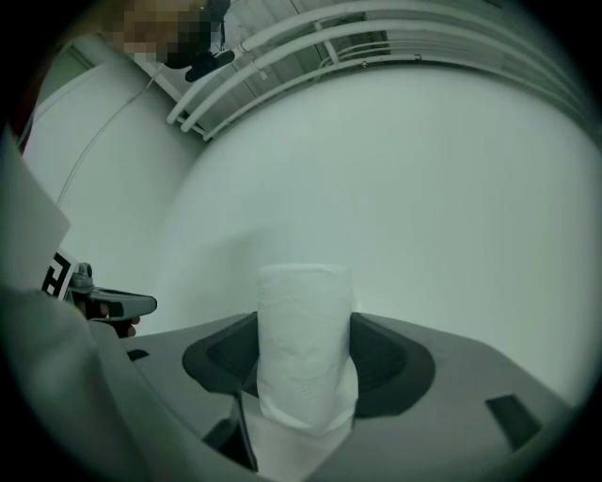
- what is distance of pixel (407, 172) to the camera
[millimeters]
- 197 millimeters.
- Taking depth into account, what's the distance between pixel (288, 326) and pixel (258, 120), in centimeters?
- 113.7 centimeters.
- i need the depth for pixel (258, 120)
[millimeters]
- 765 millimeters.
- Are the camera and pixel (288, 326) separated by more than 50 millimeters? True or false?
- True.
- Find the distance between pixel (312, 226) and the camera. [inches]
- 9.3 inches.
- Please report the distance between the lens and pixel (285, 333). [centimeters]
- 7.8 centimeters.
